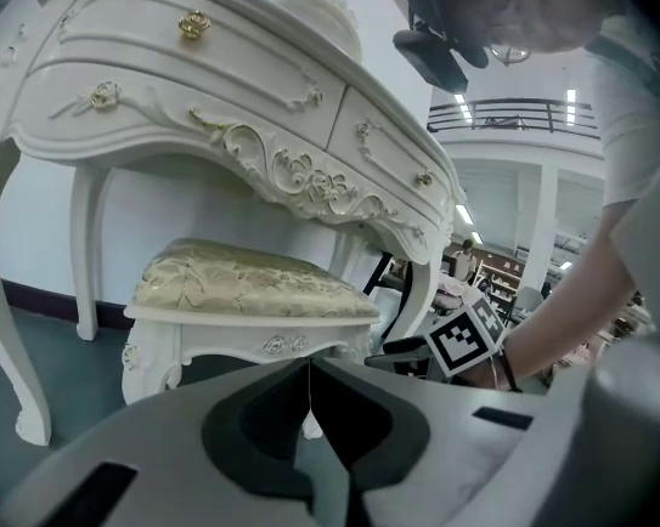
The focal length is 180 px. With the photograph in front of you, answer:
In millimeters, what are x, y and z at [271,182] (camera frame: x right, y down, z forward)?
(-63, -90, 188)

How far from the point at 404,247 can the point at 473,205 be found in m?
5.41

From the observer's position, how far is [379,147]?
10.46 inches

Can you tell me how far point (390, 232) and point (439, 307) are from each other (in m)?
0.43

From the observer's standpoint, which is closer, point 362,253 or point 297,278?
point 297,278

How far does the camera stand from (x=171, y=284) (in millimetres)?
137

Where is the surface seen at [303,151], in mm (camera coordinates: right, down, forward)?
(-30, -135, 200)

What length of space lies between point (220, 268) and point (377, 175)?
10.40 inches

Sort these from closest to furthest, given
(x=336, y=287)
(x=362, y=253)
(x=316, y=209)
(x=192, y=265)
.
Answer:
1. (x=192, y=265)
2. (x=316, y=209)
3. (x=336, y=287)
4. (x=362, y=253)

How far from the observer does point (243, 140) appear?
0.16 meters

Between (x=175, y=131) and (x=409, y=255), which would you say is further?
(x=409, y=255)

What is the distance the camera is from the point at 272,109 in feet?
0.54

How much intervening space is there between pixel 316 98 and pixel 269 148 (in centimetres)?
10.0

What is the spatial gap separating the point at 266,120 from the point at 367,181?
165 mm

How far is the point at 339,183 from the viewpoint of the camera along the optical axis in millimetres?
239

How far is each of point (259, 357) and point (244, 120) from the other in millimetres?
278

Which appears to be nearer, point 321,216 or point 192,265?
point 192,265

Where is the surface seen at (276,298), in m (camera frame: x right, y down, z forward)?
(-0.062, 0.040, 0.206)

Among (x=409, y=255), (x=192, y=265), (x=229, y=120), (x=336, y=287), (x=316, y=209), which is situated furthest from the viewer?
(x=409, y=255)

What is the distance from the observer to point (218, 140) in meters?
0.14

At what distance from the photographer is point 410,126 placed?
0.914 feet

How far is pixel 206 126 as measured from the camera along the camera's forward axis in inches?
5.11

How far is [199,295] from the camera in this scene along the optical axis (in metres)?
0.15
